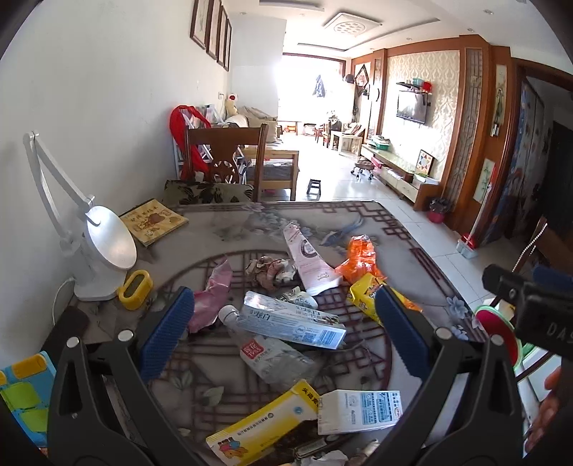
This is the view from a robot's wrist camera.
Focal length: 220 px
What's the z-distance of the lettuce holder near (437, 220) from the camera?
no lettuce holder in view
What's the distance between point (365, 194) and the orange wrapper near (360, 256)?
254.0 cm
